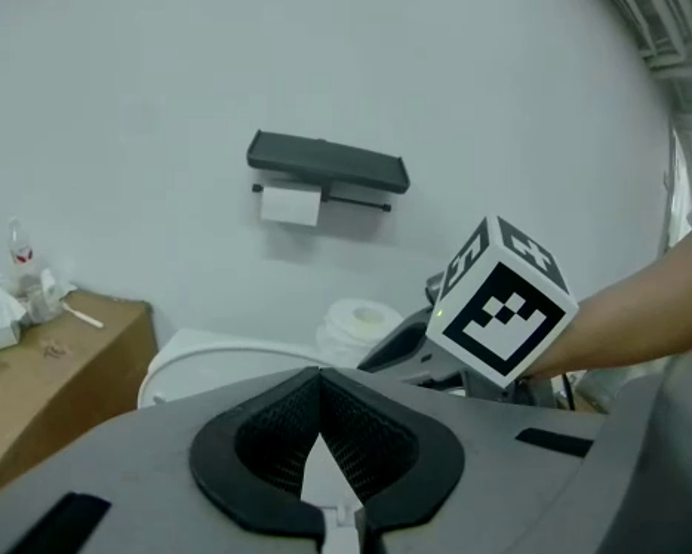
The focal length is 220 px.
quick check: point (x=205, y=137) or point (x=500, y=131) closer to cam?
Point (x=205, y=137)
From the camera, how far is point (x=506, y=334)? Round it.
About 11 centimeters
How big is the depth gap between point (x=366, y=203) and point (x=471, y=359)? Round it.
About 31 centimeters
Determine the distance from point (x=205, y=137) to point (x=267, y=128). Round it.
About 13 centimeters
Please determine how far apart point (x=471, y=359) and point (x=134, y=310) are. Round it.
About 64 centimeters
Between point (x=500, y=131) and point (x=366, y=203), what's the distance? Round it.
About 39 centimeters
